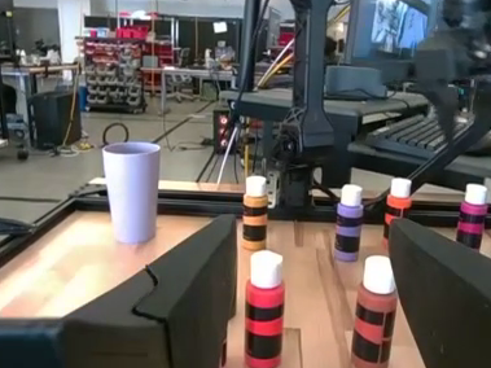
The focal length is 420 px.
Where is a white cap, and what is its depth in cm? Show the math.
Location: (380, 284)
Edge pixels: (378, 255), (378, 293)
Size in pixels = 293 - 255 = 38 px
Real size ~ 3.0 cm
Distance from the camera = focal length * real size / size in pixels = 420 * 3.0 / 38 = 33.2 cm
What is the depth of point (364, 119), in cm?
100.1
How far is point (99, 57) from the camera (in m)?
5.233
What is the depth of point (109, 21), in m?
5.199
